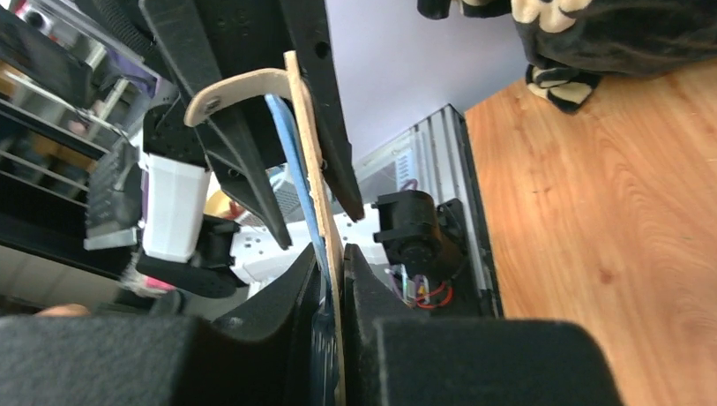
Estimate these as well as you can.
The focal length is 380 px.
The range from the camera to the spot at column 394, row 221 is 444 millimeters.
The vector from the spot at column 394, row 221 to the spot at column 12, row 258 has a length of 4056 millimeters.
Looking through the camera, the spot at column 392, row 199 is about 459 millimeters away.
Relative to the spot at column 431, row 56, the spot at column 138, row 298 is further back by 2815 millimeters.
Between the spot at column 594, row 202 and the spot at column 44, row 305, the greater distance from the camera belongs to the spot at column 44, row 305.
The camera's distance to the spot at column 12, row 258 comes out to 3145 millimeters.
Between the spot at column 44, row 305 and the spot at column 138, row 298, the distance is 993 millimeters.
